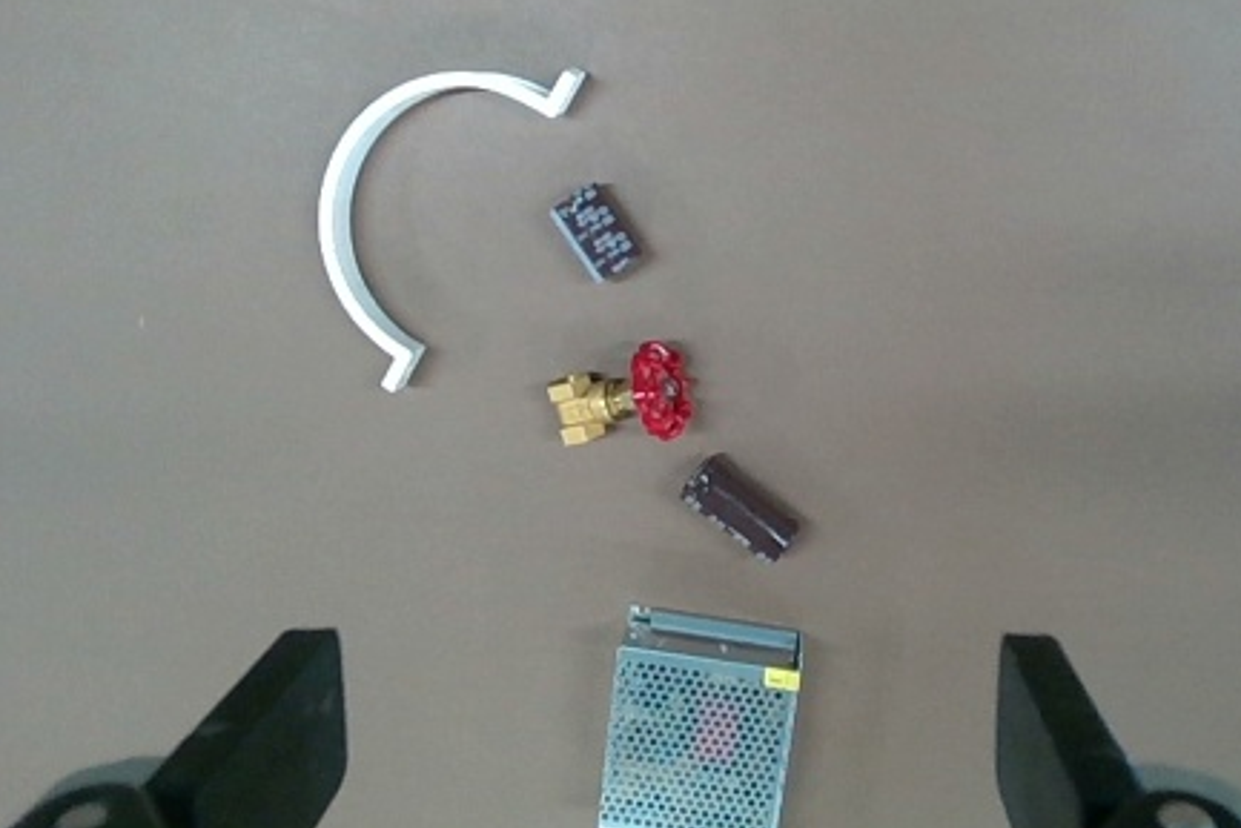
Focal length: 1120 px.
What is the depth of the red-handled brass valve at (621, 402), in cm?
60.2
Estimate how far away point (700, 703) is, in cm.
59.3
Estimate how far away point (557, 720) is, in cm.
64.1
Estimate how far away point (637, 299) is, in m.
0.608
